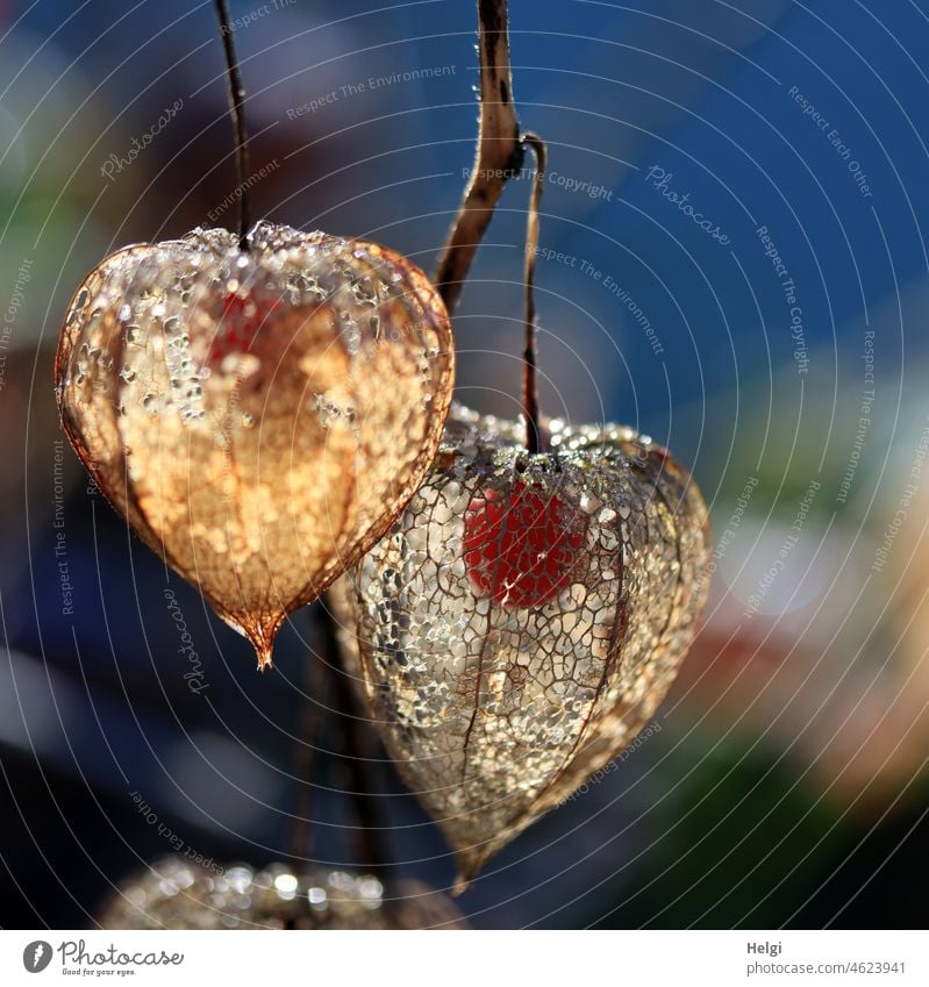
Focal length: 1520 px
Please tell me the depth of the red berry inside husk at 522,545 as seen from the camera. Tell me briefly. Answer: 16.0 cm, roughly.
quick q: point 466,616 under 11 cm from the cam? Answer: No
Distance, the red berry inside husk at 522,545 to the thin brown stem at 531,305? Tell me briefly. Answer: Estimated: 2.6 cm.
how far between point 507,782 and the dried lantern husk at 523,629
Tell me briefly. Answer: About 2.0 cm apart.
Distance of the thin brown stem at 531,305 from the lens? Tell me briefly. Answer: It's 16.4 cm away.
